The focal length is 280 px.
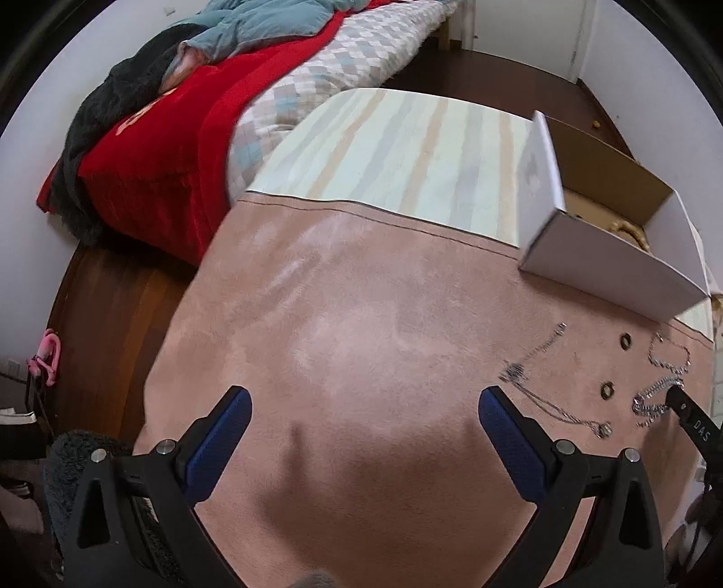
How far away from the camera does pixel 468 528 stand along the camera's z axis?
121mm

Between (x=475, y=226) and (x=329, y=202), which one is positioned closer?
(x=475, y=226)

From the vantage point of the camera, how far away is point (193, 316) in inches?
7.49

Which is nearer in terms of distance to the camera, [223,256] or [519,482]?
[519,482]

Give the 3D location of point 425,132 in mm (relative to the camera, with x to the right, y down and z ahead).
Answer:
(63, -178, 238)

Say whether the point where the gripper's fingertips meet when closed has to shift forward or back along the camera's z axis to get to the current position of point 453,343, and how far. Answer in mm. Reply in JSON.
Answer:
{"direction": "forward", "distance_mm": 35}

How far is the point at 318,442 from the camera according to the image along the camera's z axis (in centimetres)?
15.2

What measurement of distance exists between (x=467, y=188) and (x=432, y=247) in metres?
0.07

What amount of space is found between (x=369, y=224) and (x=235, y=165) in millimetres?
183

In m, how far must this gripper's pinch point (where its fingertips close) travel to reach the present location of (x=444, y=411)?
0.06

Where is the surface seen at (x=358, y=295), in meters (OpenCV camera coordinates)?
(-0.003, -0.007, 0.182)

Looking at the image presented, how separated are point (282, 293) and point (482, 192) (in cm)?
18.0

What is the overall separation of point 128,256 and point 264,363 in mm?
1118

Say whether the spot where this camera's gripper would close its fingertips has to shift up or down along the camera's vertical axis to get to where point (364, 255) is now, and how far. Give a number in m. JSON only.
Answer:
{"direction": "up", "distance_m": 0.071}

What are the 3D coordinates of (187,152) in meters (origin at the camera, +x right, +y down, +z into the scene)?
(-0.216, -0.189, 0.249)

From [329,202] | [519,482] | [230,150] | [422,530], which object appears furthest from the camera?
[230,150]

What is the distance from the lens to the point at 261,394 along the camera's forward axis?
165 millimetres

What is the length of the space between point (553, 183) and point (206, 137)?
33.3 cm

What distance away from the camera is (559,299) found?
6.51 inches

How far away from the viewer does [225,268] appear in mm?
202

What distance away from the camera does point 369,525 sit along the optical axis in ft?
0.42

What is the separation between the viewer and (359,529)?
5.07 inches

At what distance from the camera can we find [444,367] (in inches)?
6.31

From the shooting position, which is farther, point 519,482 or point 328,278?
point 328,278

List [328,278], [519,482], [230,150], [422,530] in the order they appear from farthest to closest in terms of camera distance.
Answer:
[230,150], [328,278], [422,530], [519,482]

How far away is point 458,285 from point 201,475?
174 millimetres

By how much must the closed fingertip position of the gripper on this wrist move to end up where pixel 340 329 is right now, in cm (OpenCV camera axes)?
(-1.4, -2.0, 4.5)
